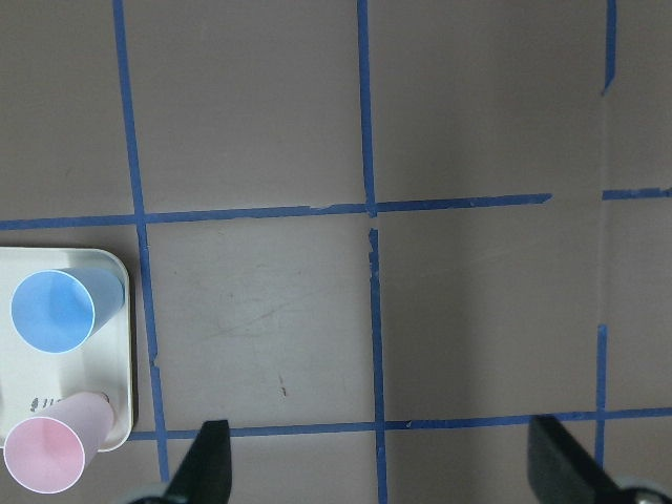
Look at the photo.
How far does the camera sit from the spot at column 22, row 455?
A: 464 mm
B: 222 mm
A
How far does the camera sit from the spot at column 484, row 486?
A: 545 mm
B: 1013 mm
A
How far does the camera sit from the spot at column 354, row 392?
A: 906 mm
B: 531 mm
B
How far does the camera sit from the spot at column 378, row 68?
A: 2372 mm
B: 485 mm
C: 1397 mm
D: 823 mm
B
How far does the camera sit from the spot at column 27, row 238?
A: 509 mm
B: 264 mm
A
How far does the camera sit from the spot at column 474, row 82?
A: 486 mm
B: 1199 mm
C: 764 mm
A
